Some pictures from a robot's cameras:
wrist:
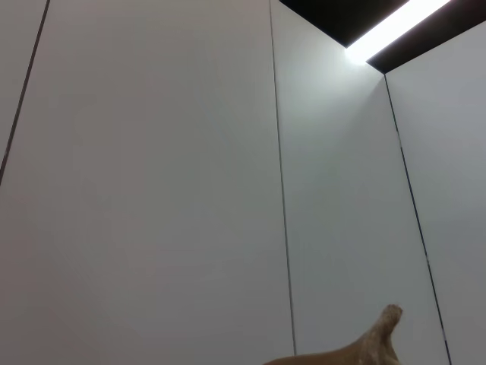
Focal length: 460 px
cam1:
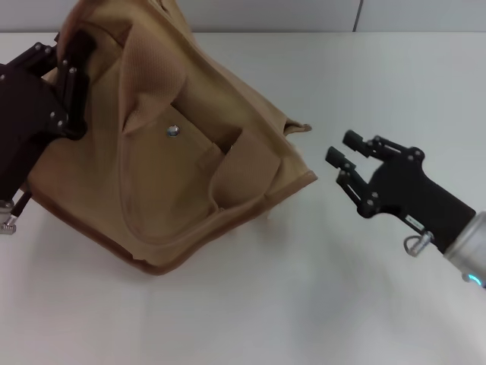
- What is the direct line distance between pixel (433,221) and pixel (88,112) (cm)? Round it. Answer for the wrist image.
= 76
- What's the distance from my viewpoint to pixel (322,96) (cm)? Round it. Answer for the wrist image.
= 91
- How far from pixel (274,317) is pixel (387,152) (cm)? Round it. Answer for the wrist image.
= 55
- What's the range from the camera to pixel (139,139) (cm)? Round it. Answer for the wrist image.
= 57
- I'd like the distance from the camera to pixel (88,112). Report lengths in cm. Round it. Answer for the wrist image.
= 53
